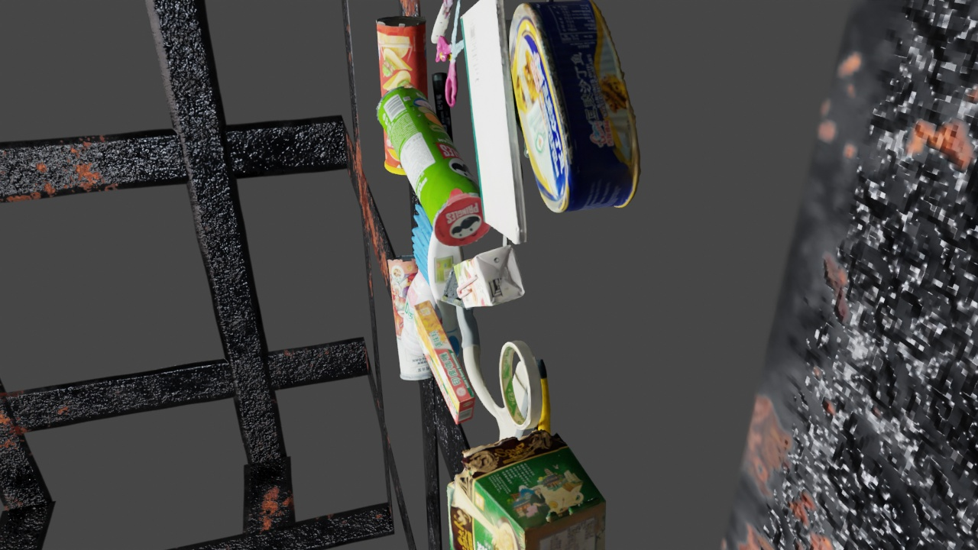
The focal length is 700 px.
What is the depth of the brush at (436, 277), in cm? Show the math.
Opposite edges: (418, 204), (460, 355)
Real span across the view ≈ 22.3 cm
Apparent span = sqrt((460 - 418)^2 + (355 - 204)^2) = 157 px
Distance = focal length * real span / apparent span = 700 * 22.3 / 157 = 99.4 cm
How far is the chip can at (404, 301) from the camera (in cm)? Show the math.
Opposite edges: (406, 259), (418, 381)
Real span across the view ≈ 21.6 cm
Apparent span = sqrt((418 - 406)^2 + (381 - 259)^2) = 123 px
Distance = focal length * real span / apparent span = 700 * 21.6 / 123 = 122.9 cm
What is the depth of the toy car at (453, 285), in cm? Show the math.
Opposite edges: (455, 264), (456, 307)
Real span across the view ≈ 5.2 cm
Apparent span = sqrt((456 - 455)^2 + (307 - 264)^2) = 43 px
Distance = focal length * real span / apparent span = 700 * 5.2 / 43 = 84.7 cm
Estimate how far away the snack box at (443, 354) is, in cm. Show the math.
Opposite edges: (417, 304), (469, 419)
Real span across the view ≈ 17.2 cm
Apparent span = sqrt((469 - 417)^2 + (419 - 304)^2) = 126 px
Distance = focal length * real span / apparent span = 700 * 17.2 / 126 = 95.6 cm
